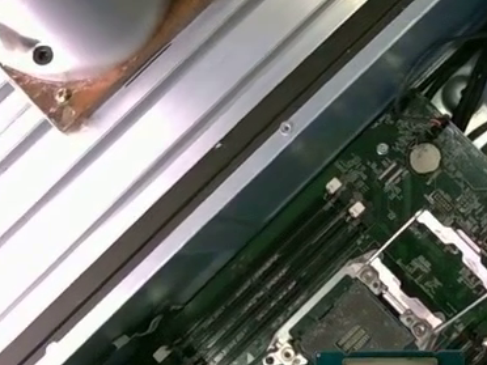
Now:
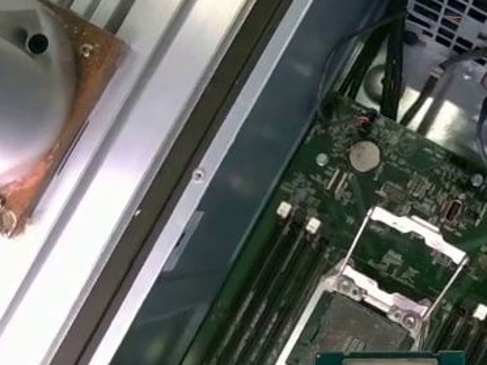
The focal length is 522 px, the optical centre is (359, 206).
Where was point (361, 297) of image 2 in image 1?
[381, 292]
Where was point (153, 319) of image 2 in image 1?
[187, 252]
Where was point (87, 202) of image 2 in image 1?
[145, 121]
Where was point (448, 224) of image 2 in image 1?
[484, 248]
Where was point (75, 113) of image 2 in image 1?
[160, 32]
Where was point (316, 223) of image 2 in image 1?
[360, 207]
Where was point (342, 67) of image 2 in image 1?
[428, 67]
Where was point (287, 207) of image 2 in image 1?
[337, 184]
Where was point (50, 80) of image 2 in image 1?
out of view
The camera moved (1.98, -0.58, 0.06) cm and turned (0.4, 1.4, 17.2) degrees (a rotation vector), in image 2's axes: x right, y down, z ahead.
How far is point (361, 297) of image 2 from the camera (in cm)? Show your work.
Same point in image 1: (381, 292)
Lens distortion: small
Without the rotation = (381, 292) rotated by (-0.4, -1.4, -17.2) degrees = (393, 287)
Parallax in x = 393 - 361 = 32 px
Pixels from centre = 393 - 359 = 34 px
Depth = (focal length * move right - pixels from centre * move ahead) / parallax = (522 * 1.98 - 34 * 0.06) / 32 = (1033.56 - 2.04) / 32 = 1031.52 / 32 = 32.2 cm
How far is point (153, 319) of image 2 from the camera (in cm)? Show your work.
Same point in image 1: (187, 252)
Lens distortion: small
Without the rotation = (187, 252) rotated by (-0.4, -1.4, -17.2) degrees = (195, 307)
Parallax in x = 195 - 153 = 42 px
Pixels from centre = 195 - 359 = -164 px
Depth = (focal length * move right - pixels from centre * move ahead) / parallax = (522 * 1.98 - (-164) * 0.06) / 42 = (1033.56 - (-9.84)) / 42 = 1043.4 / 42 = 24.8 cm
